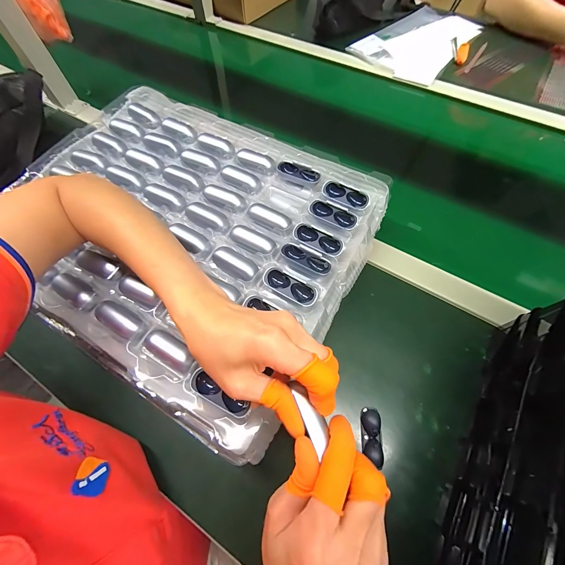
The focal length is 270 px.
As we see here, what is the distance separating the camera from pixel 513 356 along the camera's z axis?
0.890 ft

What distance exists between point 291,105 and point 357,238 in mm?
441

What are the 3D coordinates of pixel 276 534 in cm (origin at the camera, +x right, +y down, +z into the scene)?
(-0.4, 15.1, 16.4)

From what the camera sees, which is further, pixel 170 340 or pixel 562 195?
pixel 562 195

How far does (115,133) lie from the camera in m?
0.405

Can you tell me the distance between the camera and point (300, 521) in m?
0.155

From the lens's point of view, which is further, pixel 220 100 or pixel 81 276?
pixel 220 100

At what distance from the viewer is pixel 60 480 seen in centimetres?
17.9

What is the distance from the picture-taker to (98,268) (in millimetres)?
310

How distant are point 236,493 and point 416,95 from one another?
755 mm

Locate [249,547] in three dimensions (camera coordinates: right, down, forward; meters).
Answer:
(-0.030, 0.247, 0.255)

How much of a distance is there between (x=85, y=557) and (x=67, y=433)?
8.1 centimetres

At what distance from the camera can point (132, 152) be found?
0.386 metres

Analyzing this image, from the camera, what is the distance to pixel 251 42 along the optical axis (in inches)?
27.38

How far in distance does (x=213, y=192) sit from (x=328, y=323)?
8.65 inches

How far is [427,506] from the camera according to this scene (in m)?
0.261

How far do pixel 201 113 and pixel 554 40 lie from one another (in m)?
0.819

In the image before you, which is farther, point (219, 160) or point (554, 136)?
point (554, 136)

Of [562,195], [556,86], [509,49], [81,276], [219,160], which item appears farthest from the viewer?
[509,49]

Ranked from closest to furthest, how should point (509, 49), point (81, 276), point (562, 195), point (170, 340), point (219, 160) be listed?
1. point (170, 340)
2. point (81, 276)
3. point (219, 160)
4. point (562, 195)
5. point (509, 49)

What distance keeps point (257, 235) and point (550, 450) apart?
304 mm

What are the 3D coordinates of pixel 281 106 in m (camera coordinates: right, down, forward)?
(-0.003, -0.399, 0.621)

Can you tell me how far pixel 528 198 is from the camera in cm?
51.5
